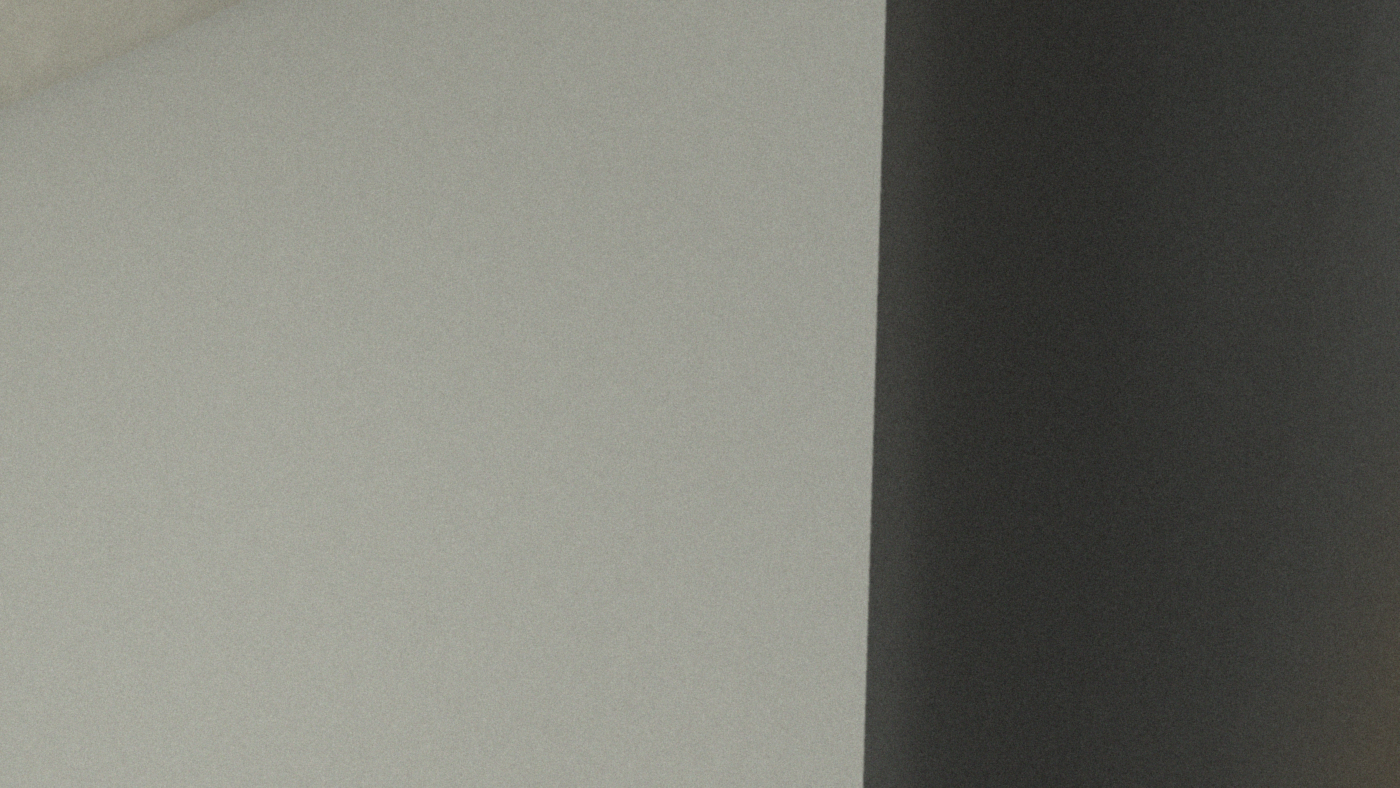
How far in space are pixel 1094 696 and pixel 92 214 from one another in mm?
2599

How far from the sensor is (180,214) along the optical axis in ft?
8.53

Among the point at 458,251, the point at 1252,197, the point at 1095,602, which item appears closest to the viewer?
the point at 1252,197

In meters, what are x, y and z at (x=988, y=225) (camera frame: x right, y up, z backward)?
(0.022, 0.013, -0.144)

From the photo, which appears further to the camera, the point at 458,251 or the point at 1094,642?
the point at 458,251

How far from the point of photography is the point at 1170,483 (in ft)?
0.47

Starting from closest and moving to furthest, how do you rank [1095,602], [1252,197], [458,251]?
[1252,197] < [1095,602] < [458,251]

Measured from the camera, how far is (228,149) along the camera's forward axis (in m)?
2.75

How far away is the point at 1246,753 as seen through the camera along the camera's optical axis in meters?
0.16

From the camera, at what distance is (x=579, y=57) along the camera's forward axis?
3.00 meters

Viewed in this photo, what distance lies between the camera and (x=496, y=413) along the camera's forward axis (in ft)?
7.37

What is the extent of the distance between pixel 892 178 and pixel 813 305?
228.5 centimetres

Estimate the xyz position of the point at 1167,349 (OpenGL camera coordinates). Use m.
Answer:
(0.034, 0.003, -0.139)

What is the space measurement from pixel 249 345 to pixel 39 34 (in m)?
0.81

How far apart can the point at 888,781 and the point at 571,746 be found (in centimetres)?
166.2

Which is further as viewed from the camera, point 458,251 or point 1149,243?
point 458,251

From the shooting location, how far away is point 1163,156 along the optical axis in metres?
0.13

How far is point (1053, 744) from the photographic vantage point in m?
0.16

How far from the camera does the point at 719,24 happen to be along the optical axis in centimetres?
309.9

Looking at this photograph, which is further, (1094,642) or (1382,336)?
(1094,642)

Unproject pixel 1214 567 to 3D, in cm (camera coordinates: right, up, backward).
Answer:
(3.9, -1.3, -14.7)

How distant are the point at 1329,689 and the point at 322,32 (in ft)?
9.97
